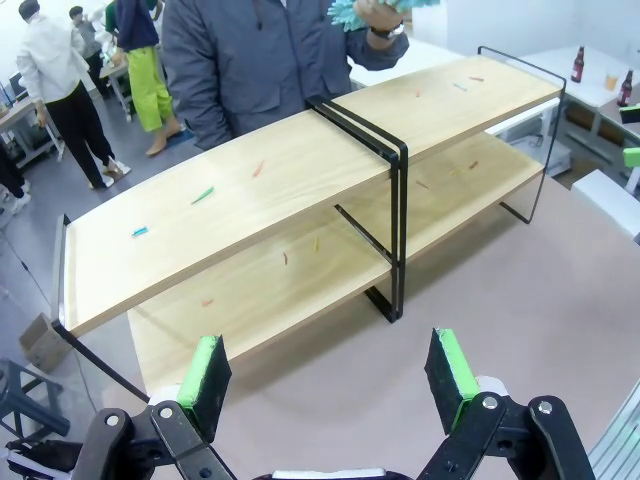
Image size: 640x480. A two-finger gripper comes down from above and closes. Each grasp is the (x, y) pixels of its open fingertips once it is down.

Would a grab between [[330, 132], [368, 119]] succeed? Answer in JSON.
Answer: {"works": true}

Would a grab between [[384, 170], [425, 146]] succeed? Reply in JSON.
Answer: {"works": false, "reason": "off_balance"}

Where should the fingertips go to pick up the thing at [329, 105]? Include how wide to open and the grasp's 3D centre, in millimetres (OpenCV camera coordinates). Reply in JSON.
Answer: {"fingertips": [[332, 141], [377, 118]], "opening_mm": 78, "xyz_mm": [46, -150, 454]}

